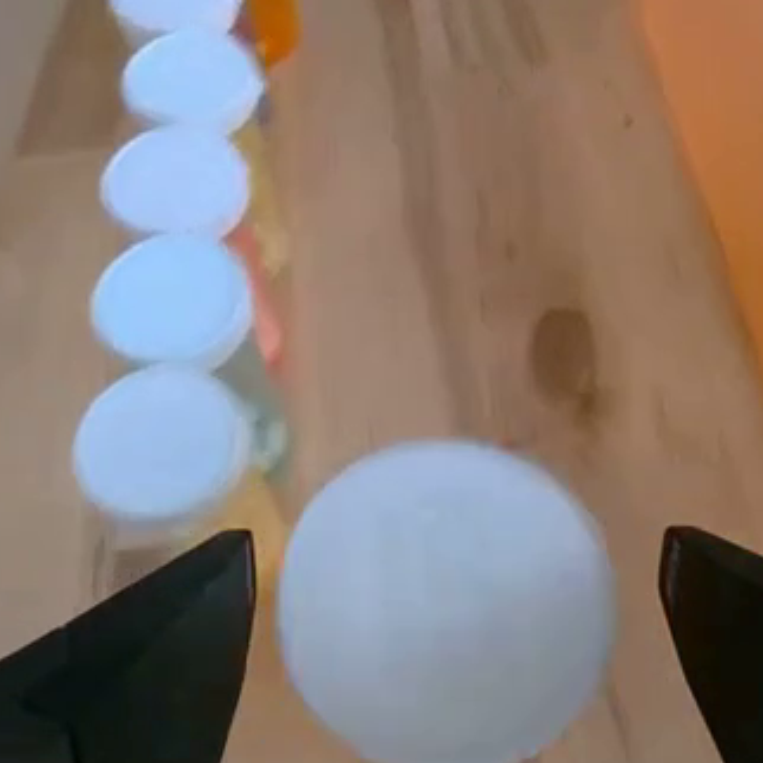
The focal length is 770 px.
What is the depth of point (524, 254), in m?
0.206
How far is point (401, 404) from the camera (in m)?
0.187
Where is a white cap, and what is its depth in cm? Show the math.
Position in the image: (176, 188)
Edge pixels: (102, 179), (247, 183)
Apparent size = √((247 - 102)² + (183 - 179)²) = 145 px
Actual size ≈ 2.7 cm
Depth = focal length × actual size / apparent size = 770 × 2.7 / 145 = 14.3 cm
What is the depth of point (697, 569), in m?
0.094
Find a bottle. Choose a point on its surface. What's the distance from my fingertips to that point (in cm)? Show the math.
Where the fingertips would meet: pixel (469, 559), depth ≈ 10.9 cm
Bottle: pixel (167, 437), depth ≈ 11.8 cm
Forward = object depth - fingertip depth = 11.8 - 10.9 = 0.9 cm
Right of the fingertips ≈ -4.5 cm
Down from the fingertips ≈ -1.7 cm
Straight-line distance = √(forward² + right² + down²) = √(0.9² + (-4.5)² + (-1.7)²) = 4.9 cm
